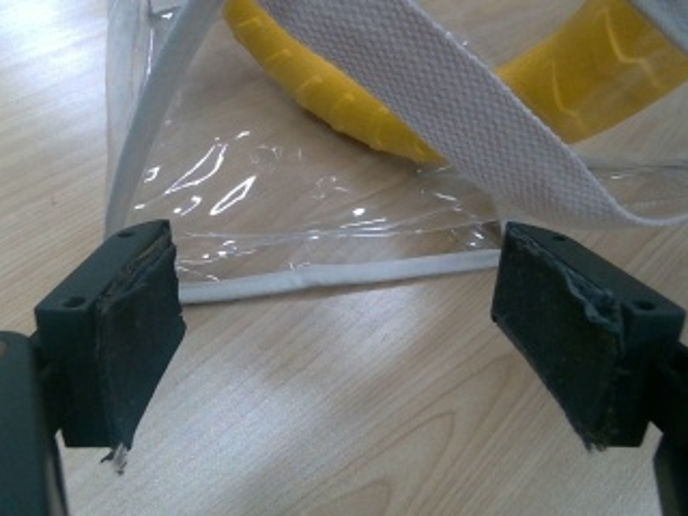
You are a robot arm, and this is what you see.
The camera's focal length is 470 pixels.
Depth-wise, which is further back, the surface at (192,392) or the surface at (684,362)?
The surface at (192,392).
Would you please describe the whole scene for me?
A clear plastic bag with pale edging and a light woven strap lies on a light wood-grain surface. Something yellow and curved shows near the top of the view. Two dark, worn gripper fingers reach in from the left and right sides.
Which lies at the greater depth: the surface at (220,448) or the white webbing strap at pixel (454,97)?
The surface at (220,448).
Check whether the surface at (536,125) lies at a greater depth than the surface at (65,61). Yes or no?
No.
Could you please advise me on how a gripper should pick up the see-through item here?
Grip it gently by the woven strap and lift slowly, since the clear plastic is flexible and may slip or fold.
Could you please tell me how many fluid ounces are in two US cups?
Two US cups contain 16 US fluid ounces.
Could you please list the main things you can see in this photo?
Clear plastic bag, woven strap, yellow curved object, wood-grain surface, black gripper fingers.
